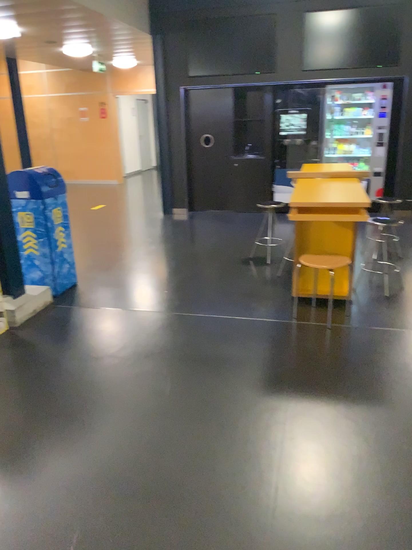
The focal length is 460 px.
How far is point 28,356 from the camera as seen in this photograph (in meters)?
2.95

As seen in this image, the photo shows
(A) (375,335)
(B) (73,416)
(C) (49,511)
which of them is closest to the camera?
(C) (49,511)

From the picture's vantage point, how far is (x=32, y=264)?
150 inches

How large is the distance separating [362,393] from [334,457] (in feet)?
1.88

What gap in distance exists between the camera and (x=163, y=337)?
3.15m

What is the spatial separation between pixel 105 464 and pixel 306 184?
7.80 feet

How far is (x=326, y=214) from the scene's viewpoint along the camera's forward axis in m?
3.15

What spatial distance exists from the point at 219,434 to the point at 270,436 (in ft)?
0.80

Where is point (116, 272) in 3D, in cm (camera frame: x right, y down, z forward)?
(-88, 4, 450)

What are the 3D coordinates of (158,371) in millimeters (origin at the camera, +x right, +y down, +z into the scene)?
(-277, 613, 2730)

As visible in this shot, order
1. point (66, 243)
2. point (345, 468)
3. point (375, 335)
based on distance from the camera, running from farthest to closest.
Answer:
point (66, 243) → point (375, 335) → point (345, 468)

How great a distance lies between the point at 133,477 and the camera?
193cm

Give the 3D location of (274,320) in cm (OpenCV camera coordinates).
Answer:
(51, 38, 337)

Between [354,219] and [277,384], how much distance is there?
138cm

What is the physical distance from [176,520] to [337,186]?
8.40 ft

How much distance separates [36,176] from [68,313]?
1.18 meters

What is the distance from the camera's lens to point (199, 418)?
2.29 m

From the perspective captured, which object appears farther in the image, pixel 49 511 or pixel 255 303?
pixel 255 303

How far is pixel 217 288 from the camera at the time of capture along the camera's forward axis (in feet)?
13.2

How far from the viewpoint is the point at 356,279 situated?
12.5 feet

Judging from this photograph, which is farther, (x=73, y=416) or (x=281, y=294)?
(x=281, y=294)

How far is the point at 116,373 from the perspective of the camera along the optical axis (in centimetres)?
272

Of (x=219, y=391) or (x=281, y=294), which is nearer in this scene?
(x=219, y=391)
